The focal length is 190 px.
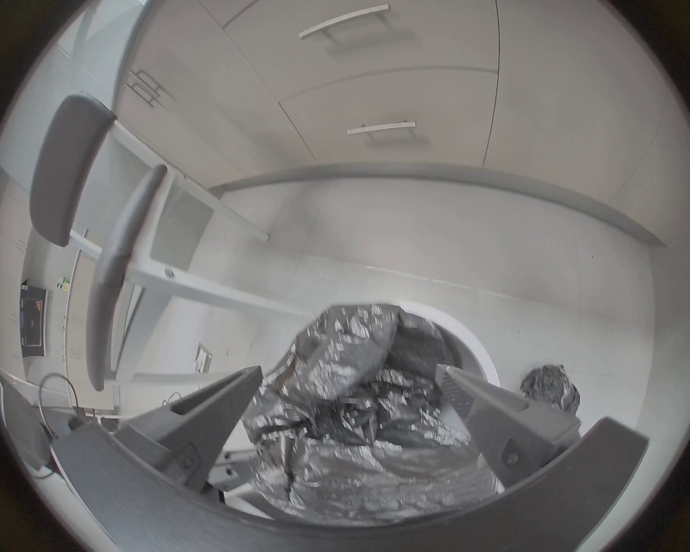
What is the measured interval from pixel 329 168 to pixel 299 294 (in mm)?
447

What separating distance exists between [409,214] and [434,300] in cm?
24.6

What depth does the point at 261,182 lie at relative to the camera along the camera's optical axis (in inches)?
31.61

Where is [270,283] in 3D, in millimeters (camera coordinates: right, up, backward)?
(-248, -25, -596)

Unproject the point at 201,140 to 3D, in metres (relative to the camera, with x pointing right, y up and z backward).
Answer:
(-0.526, 0.494, -0.476)

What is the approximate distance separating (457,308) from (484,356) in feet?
0.860

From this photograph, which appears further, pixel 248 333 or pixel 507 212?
pixel 248 333

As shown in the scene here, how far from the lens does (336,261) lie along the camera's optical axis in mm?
529

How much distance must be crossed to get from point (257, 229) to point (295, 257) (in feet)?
0.601

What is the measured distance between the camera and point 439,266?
0.422m

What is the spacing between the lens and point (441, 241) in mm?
437

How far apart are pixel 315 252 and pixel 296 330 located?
9.43 inches

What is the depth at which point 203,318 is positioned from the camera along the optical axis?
2.241 feet

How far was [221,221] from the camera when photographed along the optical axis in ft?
2.821

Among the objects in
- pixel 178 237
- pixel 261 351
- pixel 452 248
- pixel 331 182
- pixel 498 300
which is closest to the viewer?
pixel 498 300

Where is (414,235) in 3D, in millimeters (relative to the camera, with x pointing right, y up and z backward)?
(183, 106, -467)

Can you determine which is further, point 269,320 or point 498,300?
point 269,320

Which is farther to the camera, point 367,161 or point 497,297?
point 367,161

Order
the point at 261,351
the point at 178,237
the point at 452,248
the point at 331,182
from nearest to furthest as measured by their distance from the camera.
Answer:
the point at 452,248 < the point at 261,351 < the point at 331,182 < the point at 178,237

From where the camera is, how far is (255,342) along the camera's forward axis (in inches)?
21.38

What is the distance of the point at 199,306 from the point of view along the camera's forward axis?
71.6 centimetres

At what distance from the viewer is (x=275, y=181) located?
0.770 m

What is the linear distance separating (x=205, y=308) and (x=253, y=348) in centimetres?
36.9
